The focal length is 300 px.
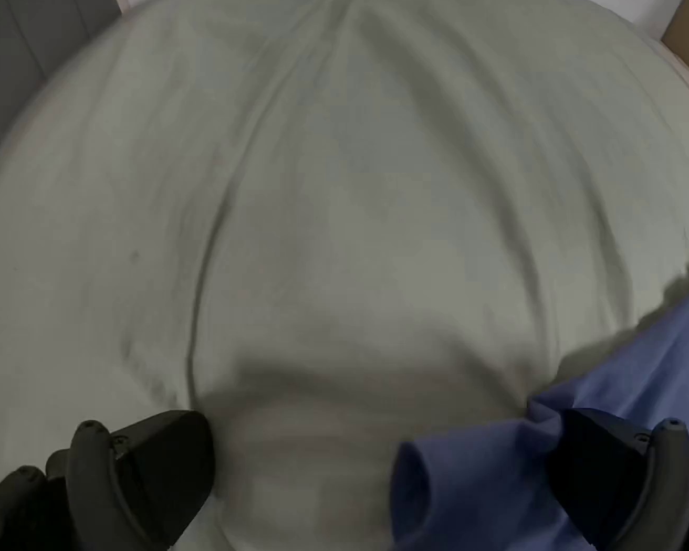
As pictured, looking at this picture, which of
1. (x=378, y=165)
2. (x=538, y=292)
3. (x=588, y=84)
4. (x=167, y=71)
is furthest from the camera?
(x=167, y=71)

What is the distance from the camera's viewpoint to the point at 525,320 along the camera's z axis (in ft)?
0.226

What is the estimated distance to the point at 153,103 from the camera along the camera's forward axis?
0.131m

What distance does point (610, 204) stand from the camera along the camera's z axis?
0.261ft

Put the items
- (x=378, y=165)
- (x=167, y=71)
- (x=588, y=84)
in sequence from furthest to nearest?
(x=167, y=71) > (x=588, y=84) > (x=378, y=165)

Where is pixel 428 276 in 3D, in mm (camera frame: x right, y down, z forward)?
(22, 0, 76)

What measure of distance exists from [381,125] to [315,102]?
0.032 meters

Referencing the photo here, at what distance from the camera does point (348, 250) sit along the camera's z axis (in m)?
0.082

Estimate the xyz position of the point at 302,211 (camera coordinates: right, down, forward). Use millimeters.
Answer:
(-13, -19, 88)

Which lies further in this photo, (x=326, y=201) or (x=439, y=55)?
(x=439, y=55)

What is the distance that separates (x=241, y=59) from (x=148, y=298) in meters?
0.140

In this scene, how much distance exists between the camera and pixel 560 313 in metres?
0.068

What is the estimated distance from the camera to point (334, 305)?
0.250 ft

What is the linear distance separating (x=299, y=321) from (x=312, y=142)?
63 mm

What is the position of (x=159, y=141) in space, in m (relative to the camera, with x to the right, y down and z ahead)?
(-0.087, -0.060, 0.113)

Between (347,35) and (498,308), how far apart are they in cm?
16.6

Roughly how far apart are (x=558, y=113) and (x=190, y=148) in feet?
0.537

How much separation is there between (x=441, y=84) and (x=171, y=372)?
0.148m

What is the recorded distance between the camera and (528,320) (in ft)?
0.226

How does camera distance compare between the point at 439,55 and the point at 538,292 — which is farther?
the point at 439,55

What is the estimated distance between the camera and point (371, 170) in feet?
0.301

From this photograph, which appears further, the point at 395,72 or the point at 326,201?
the point at 395,72

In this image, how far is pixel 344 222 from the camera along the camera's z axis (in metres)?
0.085
